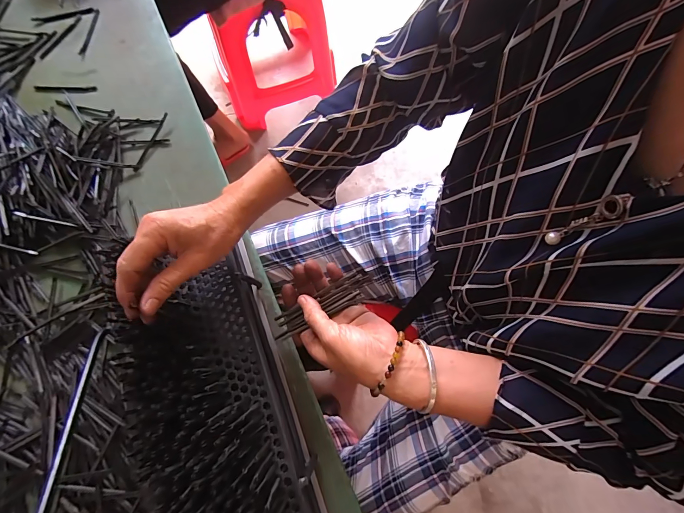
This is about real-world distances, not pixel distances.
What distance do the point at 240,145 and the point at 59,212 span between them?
78.3 centimetres

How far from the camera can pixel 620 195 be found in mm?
202

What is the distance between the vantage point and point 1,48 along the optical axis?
0.569 m

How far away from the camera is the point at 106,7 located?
60.2 cm

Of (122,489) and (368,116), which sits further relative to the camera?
(122,489)

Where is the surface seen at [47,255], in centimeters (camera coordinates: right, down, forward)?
(-42.1, -0.2, 46.8)

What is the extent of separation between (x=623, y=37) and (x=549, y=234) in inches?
4.87

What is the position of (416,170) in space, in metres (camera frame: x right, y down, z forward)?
(0.274, -0.317, 1.212)

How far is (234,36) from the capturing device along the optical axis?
90.8cm

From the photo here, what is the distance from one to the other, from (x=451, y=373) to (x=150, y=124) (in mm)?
567

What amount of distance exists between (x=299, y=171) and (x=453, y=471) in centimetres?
43.6

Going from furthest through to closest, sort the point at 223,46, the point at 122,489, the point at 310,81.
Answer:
the point at 310,81 > the point at 223,46 > the point at 122,489

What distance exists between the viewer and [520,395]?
0.927 feet

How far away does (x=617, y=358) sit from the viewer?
0.697 ft

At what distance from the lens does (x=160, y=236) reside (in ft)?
0.881

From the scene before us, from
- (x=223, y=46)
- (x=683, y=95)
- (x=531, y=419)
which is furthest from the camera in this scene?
(x=223, y=46)

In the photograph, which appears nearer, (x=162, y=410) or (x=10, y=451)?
(x=162, y=410)

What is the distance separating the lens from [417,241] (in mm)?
491

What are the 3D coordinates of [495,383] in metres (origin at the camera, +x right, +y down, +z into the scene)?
(0.133, 0.110, 0.284)

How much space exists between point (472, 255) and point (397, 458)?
1.052ft

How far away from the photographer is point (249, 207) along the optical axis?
0.314 meters

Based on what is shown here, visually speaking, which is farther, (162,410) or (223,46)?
(223,46)

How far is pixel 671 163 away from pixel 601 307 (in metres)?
0.093
